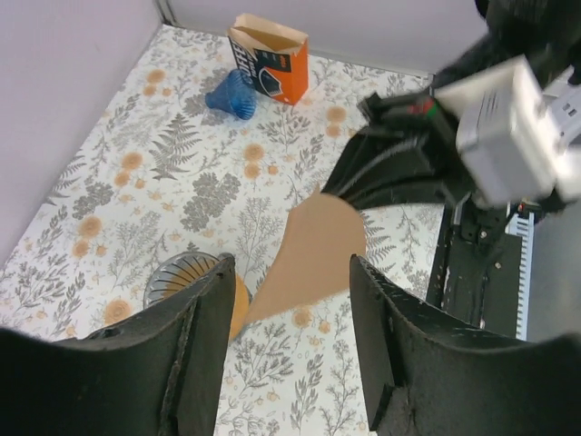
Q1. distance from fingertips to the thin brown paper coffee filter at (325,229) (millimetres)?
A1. 111 mm

